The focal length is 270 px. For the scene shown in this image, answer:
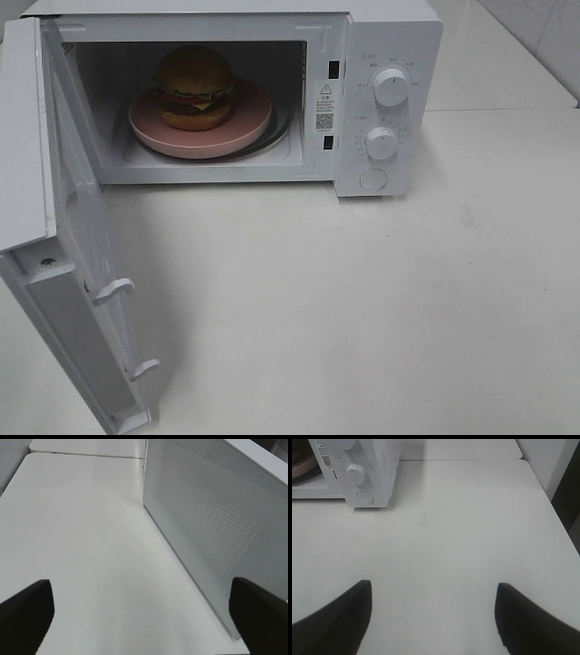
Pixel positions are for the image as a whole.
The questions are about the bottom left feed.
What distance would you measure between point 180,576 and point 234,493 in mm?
141

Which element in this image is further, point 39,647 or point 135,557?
point 135,557

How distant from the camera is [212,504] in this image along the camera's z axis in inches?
11.57

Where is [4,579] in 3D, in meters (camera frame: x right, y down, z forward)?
(-0.172, 0.037, 0.333)

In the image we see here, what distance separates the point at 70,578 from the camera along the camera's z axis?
341 mm

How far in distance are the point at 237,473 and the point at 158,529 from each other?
0.194 meters

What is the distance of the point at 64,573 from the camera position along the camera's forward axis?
346 mm

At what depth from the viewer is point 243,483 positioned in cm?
24.8

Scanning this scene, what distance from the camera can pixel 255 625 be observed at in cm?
10.4

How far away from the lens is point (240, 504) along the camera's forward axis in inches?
10.08

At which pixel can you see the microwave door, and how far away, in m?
(216, 529), 0.300 m

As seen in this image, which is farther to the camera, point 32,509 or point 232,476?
point 32,509

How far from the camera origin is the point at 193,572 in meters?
0.354

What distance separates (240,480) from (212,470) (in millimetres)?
41

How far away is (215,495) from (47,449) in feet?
1.388

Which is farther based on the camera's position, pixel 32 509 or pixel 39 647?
pixel 32 509

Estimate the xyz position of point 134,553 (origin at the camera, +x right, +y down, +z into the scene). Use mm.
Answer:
(-17, 6, 382)

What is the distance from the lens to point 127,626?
0.992 feet
